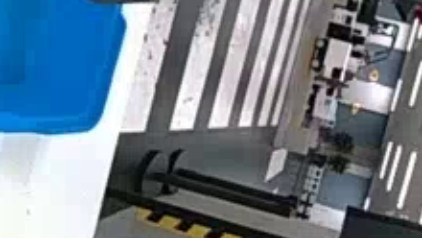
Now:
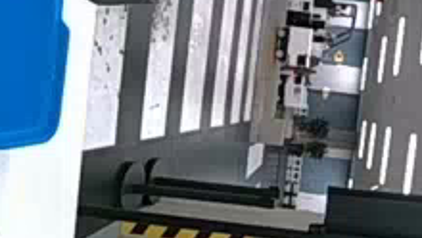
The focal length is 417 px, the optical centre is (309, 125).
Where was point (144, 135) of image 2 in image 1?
[174, 126]
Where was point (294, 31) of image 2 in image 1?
[333, 43]
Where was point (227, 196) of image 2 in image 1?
[245, 199]
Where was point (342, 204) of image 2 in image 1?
[359, 226]
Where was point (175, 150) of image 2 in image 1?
[201, 145]
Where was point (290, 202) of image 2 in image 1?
[304, 212]
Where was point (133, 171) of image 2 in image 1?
[157, 160]
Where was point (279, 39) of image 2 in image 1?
[317, 49]
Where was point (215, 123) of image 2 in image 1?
[243, 124]
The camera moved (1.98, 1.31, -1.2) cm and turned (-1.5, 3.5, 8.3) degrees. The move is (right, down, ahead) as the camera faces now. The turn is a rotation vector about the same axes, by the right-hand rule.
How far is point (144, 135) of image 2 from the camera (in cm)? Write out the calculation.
Same point in image 1: (174, 126)
Lens distortion: small
Without the rotation = (174, 126) rotated by (1.5, -3.5, -8.3) degrees = (146, 137)
Disparity in x = 146 - 144 = 2 px, too small to triangulate
Depth ≈ 266.0 cm
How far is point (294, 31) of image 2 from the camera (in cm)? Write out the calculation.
Same point in image 1: (333, 43)
Lens distortion: small
Without the rotation = (333, 43) rotated by (1.5, -3.5, -8.3) degrees = (295, 31)
Disparity in x = 295 - 294 = 1 px, too small to triangulate
Depth ≈ 785.9 cm
